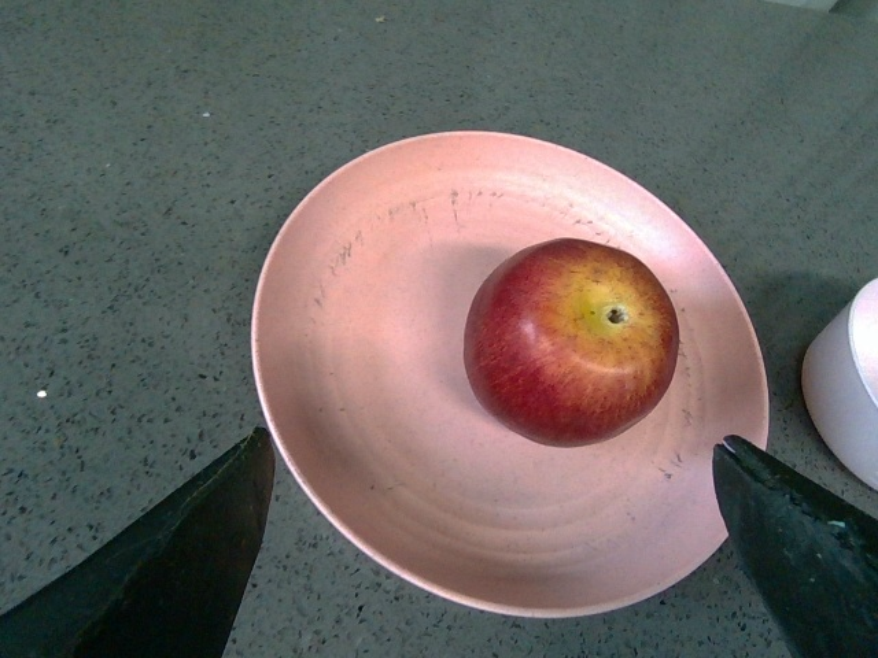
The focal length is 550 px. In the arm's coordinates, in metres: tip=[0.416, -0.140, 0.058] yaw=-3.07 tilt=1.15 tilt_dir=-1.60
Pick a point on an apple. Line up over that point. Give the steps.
Apple: pixel (571, 335)
Going straight down, the gripper lands at: (397, 564)
Offset right in the image ~ 0.047 m
Offset up in the image ~ 0.065 m
Image right, in the arm's axes = (cos(yaw), sin(yaw)) = (cos(-3.07), sin(-3.07)) = (-0.997, -0.072)
Image up, in the arm's axes = (-sin(yaw), cos(yaw)) = (0.072, -0.997)
Move = offset right * image right + offset up * image up = 0.047 * (-0.997, -0.072) + 0.065 * (0.072, -0.997) = (-0.042, -0.068) m
Goal = tip + move = (0.416, -0.140) + (-0.042, -0.068) = (0.374, -0.208) m
Distance to move = sqrt((-0.042)**2 + (-0.068)**2) = 0.080 m
Lined up already (within 0.02 m)? 0.080 >= 0.02, so no
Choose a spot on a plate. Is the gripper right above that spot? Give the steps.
Plate: pixel (498, 521)
Going straight down, the gripper lands at: (397, 564)
Offset right in the image ~ 0.043 m
Offset up in the image ~ 0.023 m
Image right, in the arm's axes = (cos(yaw), sin(yaw)) = (cos(-3.07), sin(-3.07)) = (-0.997, -0.072)
Image up, in the arm's axes = (-sin(yaw), cos(yaw)) = (0.072, -0.997)
Move = offset right * image right + offset up * image up = 0.043 * (-0.997, -0.072) + 0.023 * (0.072, -0.997) = (-0.041, -0.026) m
Goal = tip + move = (0.416, -0.140) + (-0.041, -0.026) = (0.375, -0.166) m
Distance to move = sqrt((-0.041)**2 + (-0.026)**2) = 0.049 m
Lined up (within 0.02 m)? 0.049 >= 0.02, so no
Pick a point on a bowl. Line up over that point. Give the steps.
Bowl: pixel (840, 366)
Going straight down, the gripper lands at: (397, 564)
Offset right in the image ~ 0.198 m
Offset up in the image ~ 0.093 m
Image right, in the arm's axes = (cos(yaw), sin(yaw)) = (cos(-3.07), sin(-3.07)) = (-0.997, -0.072)
Image up, in the arm's axes = (-sin(yaw), cos(yaw)) = (0.072, -0.997)
Move = offset right * image right + offset up * image up = 0.198 * (-0.997, -0.072) + 0.093 * (0.072, -0.997) = (-0.191, -0.107) m
Goal = tip + move = (0.416, -0.140) + (-0.191, -0.107) = (0.225, -0.247) m
Distance to move = sqrt((-0.191)**2 + (-0.107)**2) = 0.219 m
Lined up already (within 0.02 m)? 0.219 >= 0.02, so no
